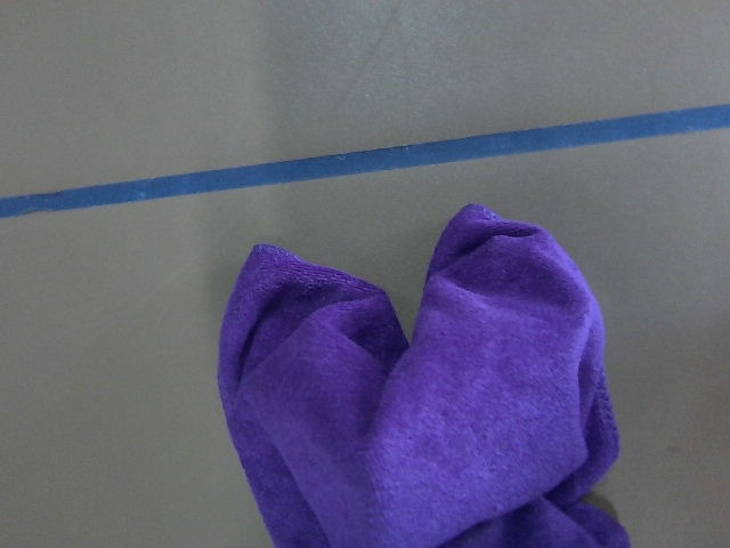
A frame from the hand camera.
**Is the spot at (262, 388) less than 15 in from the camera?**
yes

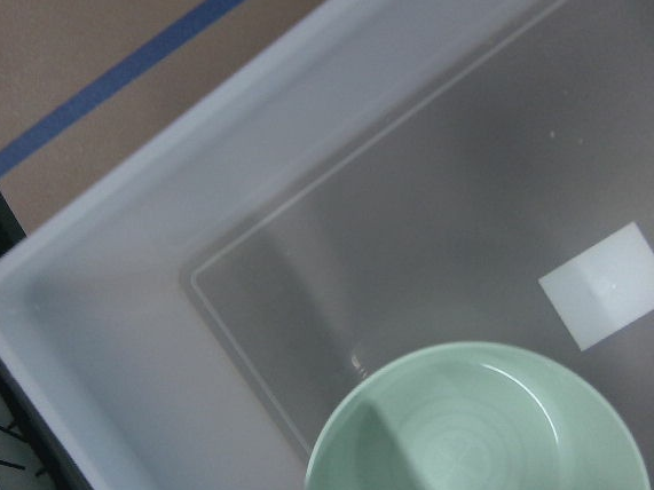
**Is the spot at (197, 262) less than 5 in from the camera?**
no

